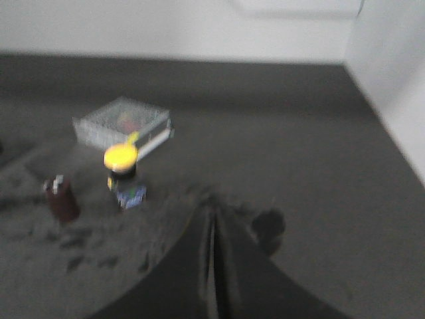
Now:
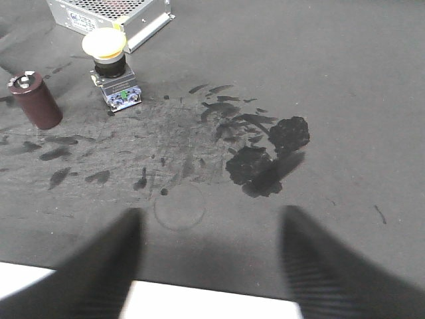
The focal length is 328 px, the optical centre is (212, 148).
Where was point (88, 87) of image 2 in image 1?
[103, 189]
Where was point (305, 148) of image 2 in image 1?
[281, 236]
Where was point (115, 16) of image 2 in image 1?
[128, 132]
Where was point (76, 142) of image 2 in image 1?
[91, 233]
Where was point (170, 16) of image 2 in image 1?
[171, 132]
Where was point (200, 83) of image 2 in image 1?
[194, 184]
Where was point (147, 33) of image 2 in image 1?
[152, 146]
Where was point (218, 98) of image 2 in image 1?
[208, 195]
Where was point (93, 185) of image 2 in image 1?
[103, 269]
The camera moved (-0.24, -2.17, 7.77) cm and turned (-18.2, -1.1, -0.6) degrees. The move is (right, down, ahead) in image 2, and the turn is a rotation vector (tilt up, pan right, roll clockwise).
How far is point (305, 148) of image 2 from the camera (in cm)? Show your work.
In image 1: (281, 236)
Lens distortion: small
With the camera's turn undone = (281, 236) rotated by (18.2, 1.1, 0.6) degrees = (285, 131)
Parallax in x = 285 - 305 = -20 px
Pixels from centre = 285 - 212 = 73 px
Depth = (focal length · move right - pixels from centre · move ahead) / parallax = (328 · (-0.24) - 73 · 7.77) / (-20) = (-78.72 - 567.21) / (-20) = -645.93 / (-20) = 32.3 cm
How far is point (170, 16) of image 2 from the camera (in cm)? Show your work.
In image 1: (171, 132)
Lens distortion: small
With the camera's turn undone = (171, 132) rotated by (18.2, 1.1, 0.6) degrees = (176, 22)
Parallax in x = 176 - 170 = 6 px, too small to triangulate
Depth ≈ 45.5 cm
